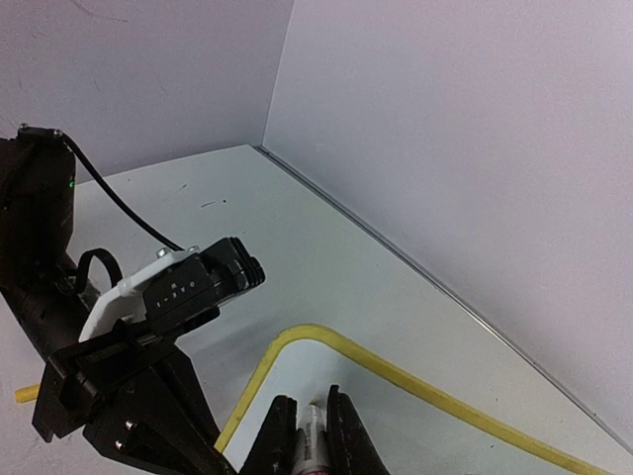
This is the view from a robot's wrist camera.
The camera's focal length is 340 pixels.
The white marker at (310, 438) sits 7.5 centimeters from the camera.
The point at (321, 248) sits 49.1 centimeters from the camera.
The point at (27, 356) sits 24.6 centimeters from the camera.
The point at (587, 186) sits 32.5 centimeters from the camera.
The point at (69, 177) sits 14.7 centimeters from the camera.
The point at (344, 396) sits 8.8 centimeters from the camera.
